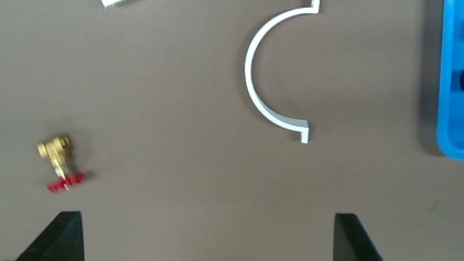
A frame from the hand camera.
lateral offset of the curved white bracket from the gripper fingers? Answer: Approximately 89 millimeters to the right.
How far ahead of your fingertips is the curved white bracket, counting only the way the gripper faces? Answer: Around 413 millimeters forward.
